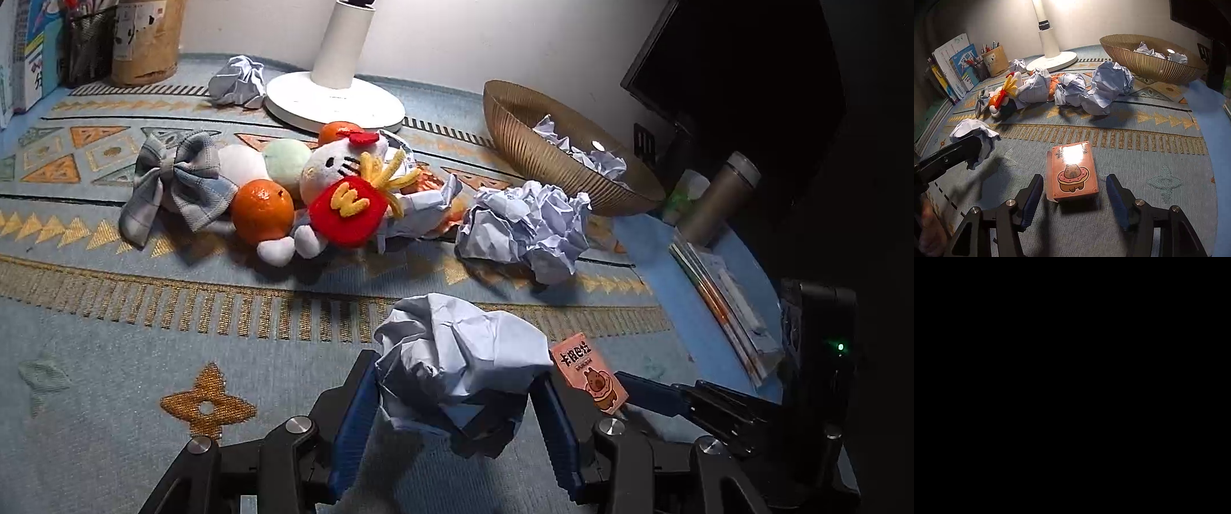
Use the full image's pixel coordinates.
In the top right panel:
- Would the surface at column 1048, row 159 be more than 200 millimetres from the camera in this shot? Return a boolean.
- False
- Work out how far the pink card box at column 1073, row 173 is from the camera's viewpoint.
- 110 millimetres
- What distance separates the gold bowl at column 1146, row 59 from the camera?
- 161 millimetres
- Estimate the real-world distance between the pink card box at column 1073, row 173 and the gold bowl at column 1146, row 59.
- 197 millimetres
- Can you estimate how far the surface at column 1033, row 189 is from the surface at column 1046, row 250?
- 69 millimetres
